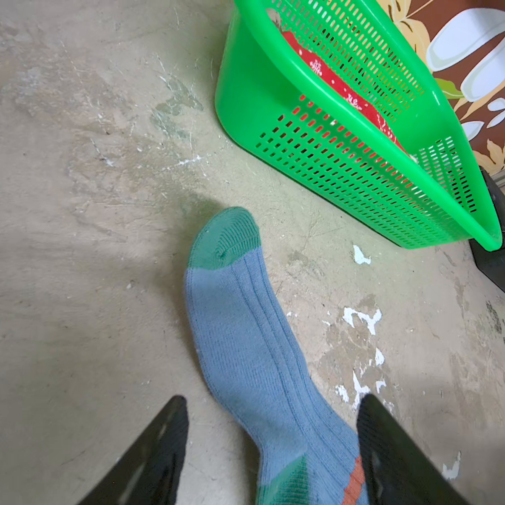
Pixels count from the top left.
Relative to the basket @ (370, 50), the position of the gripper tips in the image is lower.
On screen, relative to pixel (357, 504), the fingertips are higher.
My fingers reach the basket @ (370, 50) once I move 12.2cm right, 13.9cm up and 38.4cm forward.
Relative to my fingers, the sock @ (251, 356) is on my left.
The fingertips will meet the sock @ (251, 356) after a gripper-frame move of 1.6cm left, 4.2cm down and 6.4cm forward.
